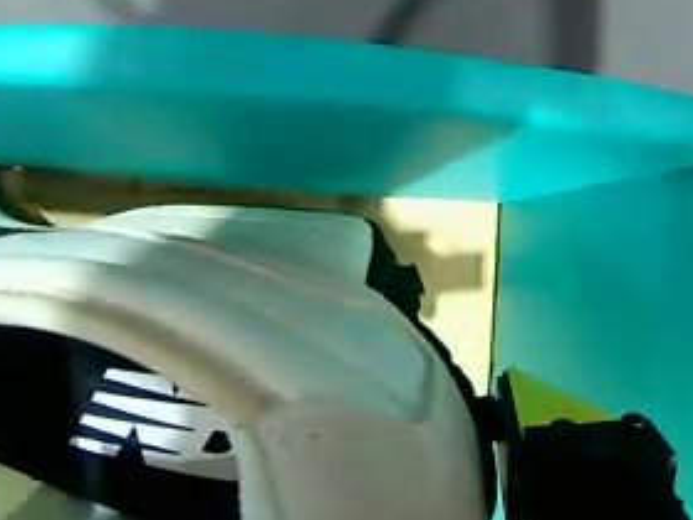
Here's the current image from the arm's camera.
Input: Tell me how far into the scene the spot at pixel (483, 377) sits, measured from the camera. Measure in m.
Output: 0.218m
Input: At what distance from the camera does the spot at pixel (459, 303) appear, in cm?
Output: 21.4cm
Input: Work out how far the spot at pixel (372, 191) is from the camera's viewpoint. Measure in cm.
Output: 18.9cm
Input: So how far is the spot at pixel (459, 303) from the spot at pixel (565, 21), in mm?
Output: 137mm
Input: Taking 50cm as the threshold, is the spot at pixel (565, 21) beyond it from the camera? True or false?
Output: false
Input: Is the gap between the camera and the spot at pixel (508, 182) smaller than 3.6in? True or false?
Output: false
